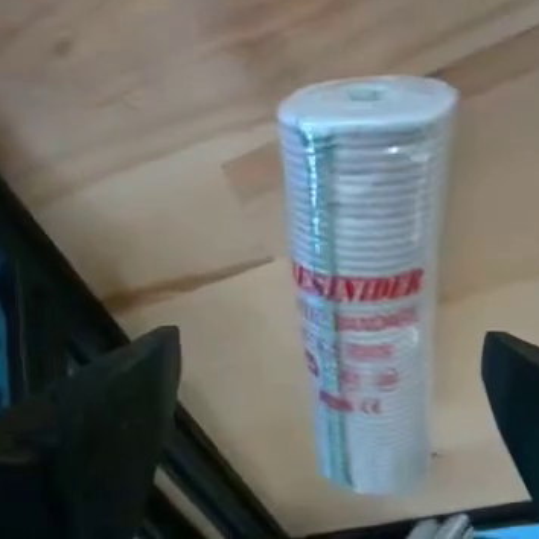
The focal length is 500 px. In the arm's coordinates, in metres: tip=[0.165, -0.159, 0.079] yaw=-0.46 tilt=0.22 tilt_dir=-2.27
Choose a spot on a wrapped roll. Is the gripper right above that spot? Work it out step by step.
Wrapped roll: at (366, 280)
Where the gripper would land: (336, 267)
Gap right in the image ≈ 0.009 m
Gap up in the image ≈ -0.005 m
Image right, in the arm's axes = (cos(yaw), sin(yaw)) = (cos(-0.46), sin(-0.46)) = (0.896, -0.444)
Image up, in the arm's axes = (-sin(yaw), cos(yaw)) = (0.444, 0.896)
Move = gap right × image right + gap up × image up = 0.009 × (0.896, -0.444) + (-0.005) × (0.444, 0.896) = (0.006, -0.008) m
Target = tip + move = (0.165, -0.159) + (0.006, -0.008) = (0.171, -0.167) m
Distance to move = √(0.006² + (-0.008)²) = 0.010 m
Lined up (within 0.02 m)? 0.010 < 0.02, so yes
